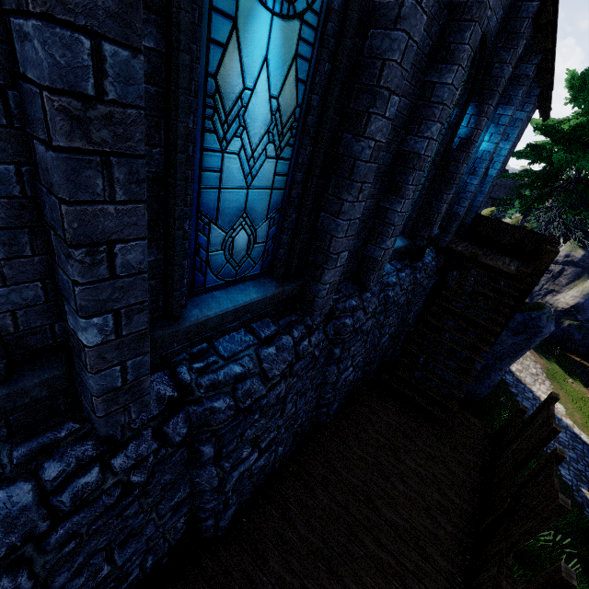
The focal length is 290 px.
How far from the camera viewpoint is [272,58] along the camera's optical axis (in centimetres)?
254

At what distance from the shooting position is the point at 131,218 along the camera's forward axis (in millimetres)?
1775

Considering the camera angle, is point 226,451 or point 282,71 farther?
point 226,451

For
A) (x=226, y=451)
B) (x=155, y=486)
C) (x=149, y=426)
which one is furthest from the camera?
(x=226, y=451)

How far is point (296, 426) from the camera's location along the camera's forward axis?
550 centimetres

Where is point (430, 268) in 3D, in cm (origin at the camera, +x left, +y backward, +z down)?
(-431, -934, -83)

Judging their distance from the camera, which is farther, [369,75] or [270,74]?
[369,75]

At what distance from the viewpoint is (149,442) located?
9.41 feet

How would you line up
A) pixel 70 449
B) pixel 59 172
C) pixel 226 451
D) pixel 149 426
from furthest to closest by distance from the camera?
1. pixel 226 451
2. pixel 149 426
3. pixel 70 449
4. pixel 59 172

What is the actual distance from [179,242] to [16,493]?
2135 mm

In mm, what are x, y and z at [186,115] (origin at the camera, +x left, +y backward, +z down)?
(751, -2045, -1243)

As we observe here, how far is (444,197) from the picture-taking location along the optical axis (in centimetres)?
745

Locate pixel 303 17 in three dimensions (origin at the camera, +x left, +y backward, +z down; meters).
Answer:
(-0.08, -2.58, -2.42)

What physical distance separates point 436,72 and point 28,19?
5.11 metres

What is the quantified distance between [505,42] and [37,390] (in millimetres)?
9375

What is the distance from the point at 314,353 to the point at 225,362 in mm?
1843

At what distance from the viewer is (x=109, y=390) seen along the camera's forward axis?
2.26 metres

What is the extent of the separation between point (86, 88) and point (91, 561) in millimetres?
3841

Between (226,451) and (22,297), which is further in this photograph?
(226,451)

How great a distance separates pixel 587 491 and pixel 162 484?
18.1 meters

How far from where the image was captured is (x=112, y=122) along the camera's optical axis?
149 cm

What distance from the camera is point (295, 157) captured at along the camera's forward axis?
333 centimetres

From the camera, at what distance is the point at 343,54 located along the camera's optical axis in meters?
2.90
